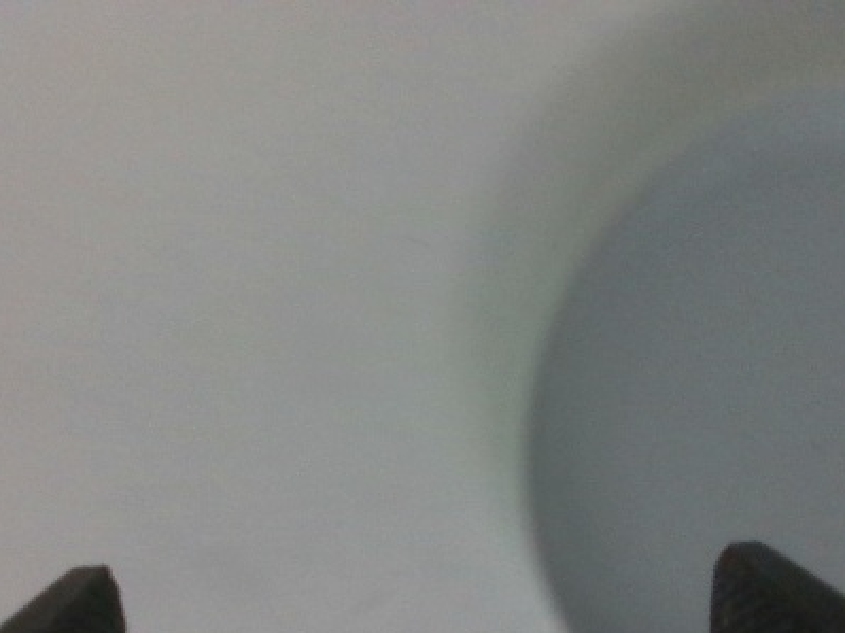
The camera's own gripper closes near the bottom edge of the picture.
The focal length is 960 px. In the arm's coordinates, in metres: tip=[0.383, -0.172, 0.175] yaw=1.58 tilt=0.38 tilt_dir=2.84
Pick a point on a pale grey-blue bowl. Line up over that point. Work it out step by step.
Pale grey-blue bowl: pixel (822, 404)
Spot straight below the gripper: (361, 490)
Error right in the picture ≈ 0.122 m
Error up in the picture ≈ 0.017 m
Picture right, in the arm's axes = (cos(yaw), sin(yaw)) = (cos(1.58), sin(1.58)) = (-0.009, 1.000)
Picture up, in the arm's axes = (-sin(yaw), cos(yaw)) = (-1.000, -0.009)
Move = error right × picture right + error up × picture up = 0.122 × (-0.009, 1.000) + 0.017 × (-1.000, -0.009) = (-0.018, 0.122) m
New position = tip + move = (0.383, -0.172) + (-0.018, 0.122) = (0.365, -0.050) m
Length of the move = √((-0.018)² + 0.122²) = 0.123 m
Lined up already (within 0.02 m)? 0.123 ≥ 0.02, so no
